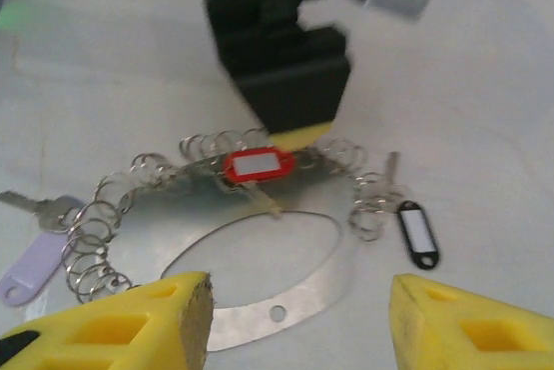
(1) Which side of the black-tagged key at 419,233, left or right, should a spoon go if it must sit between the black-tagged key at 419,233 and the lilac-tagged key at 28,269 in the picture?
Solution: left
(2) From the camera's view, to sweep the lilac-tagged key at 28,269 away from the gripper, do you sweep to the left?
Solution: yes
